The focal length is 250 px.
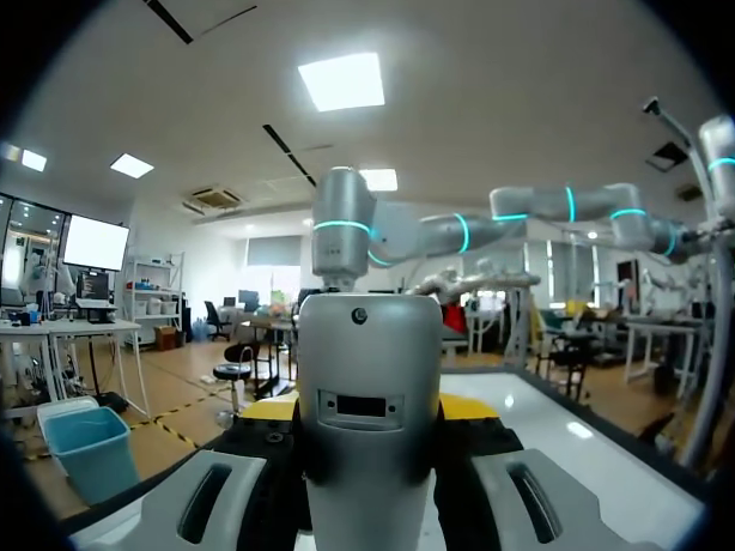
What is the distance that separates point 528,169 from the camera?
2551 mm

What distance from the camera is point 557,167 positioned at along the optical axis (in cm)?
231.6

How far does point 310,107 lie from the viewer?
187.5 cm

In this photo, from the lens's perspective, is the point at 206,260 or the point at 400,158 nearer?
the point at 400,158

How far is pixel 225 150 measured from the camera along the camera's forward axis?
91.77 inches

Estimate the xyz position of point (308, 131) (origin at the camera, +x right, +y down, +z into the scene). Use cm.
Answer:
(-60.6, -147.2, 223.6)

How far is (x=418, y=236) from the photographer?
477mm

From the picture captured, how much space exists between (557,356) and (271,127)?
12.167 feet

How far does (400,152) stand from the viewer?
8.723 ft

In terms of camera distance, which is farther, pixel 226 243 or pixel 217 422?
pixel 226 243

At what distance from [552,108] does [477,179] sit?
1.630m

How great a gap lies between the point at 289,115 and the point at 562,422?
8.690 feet

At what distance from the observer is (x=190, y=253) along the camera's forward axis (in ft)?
14.090

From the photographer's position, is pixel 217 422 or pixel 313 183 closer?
pixel 217 422

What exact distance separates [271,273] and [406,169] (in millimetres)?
3607

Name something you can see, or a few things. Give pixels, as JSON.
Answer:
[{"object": "probe", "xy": [368, 434]}]

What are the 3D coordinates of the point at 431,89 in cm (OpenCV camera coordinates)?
(50.9, -153.7, 162.2)

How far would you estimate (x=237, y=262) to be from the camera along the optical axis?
5441mm
